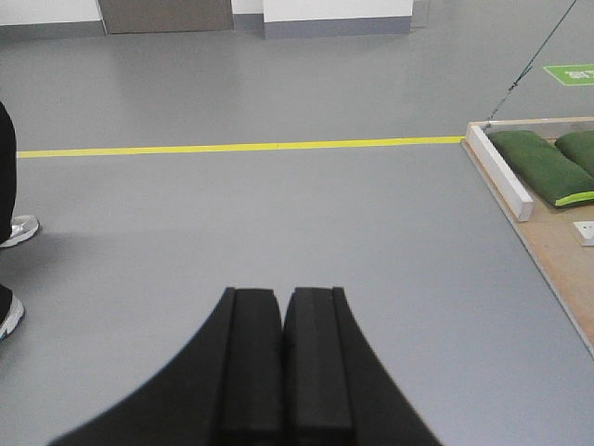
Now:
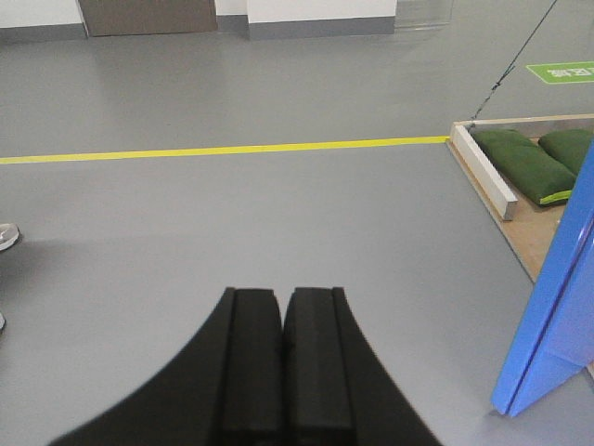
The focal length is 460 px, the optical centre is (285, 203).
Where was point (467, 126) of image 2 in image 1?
[482, 127]
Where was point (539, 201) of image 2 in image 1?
[555, 202]
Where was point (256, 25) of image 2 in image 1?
[272, 24]
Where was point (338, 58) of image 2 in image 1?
[353, 57]
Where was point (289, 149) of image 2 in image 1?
[303, 147]
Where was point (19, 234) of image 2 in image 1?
[39, 226]
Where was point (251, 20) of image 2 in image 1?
[266, 19]
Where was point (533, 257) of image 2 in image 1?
[548, 259]
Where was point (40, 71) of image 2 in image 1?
[58, 67]
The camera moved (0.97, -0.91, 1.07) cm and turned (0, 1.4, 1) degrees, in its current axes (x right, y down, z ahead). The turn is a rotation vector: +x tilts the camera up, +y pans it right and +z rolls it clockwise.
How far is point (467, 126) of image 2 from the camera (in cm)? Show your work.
In image 1: (482, 127)
Lens distortion: small
Corrected for the turn = (482, 127) rotated by (0, -1.4, -1) degrees = (467, 124)
Parallax in y = 124 - 126 = -2 px, too small to triangulate
Depth: about 181.4 cm
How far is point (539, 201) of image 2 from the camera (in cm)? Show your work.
In image 1: (555, 202)
Lens distortion: small
Corrected for the turn = (555, 202) rotated by (0, -1.4, -1) degrees = (540, 197)
Parallax in y = 197 - 201 = -4 px, too small to triangulate
Depth: about 147.1 cm
